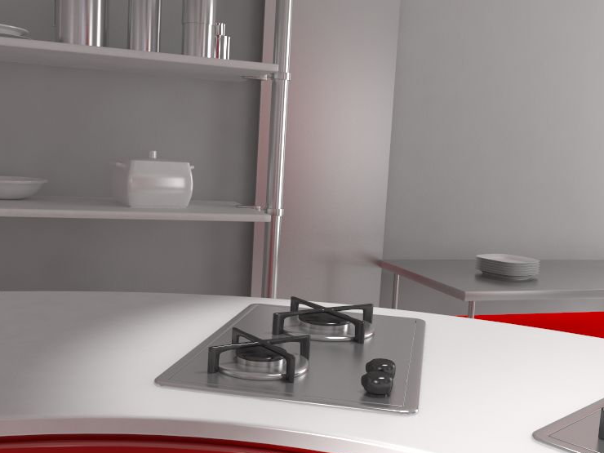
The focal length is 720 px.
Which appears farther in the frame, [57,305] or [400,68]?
[400,68]

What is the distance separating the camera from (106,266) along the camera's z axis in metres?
2.90

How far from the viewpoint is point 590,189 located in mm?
3646

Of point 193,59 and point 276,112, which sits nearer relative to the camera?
point 193,59

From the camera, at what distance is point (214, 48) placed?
2.47 m

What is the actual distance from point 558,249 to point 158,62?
2.25 m

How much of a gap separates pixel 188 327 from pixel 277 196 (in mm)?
1680

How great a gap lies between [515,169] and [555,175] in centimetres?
24

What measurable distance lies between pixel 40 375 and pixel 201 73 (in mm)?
1988

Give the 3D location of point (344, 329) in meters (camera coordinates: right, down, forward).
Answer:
(0.06, 0.15, 1.08)

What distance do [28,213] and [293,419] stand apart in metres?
1.73

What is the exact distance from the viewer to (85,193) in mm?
2845

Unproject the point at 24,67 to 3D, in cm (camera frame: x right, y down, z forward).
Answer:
(-104, -59, 272)

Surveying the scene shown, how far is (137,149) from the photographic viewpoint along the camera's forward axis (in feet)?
9.48

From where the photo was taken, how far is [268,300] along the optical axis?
1308 millimetres

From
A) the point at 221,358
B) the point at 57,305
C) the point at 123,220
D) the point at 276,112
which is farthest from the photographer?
the point at 123,220

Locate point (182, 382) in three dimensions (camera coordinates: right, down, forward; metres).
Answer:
(-0.14, 0.18, 0.82)

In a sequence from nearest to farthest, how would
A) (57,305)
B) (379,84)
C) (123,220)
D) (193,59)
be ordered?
1. (57,305)
2. (193,59)
3. (123,220)
4. (379,84)

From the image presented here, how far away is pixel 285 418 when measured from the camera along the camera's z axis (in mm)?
744

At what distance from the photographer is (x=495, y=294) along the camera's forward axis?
262 centimetres

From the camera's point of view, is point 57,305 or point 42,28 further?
point 42,28

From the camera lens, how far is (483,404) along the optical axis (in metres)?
0.82

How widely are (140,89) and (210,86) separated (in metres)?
0.28
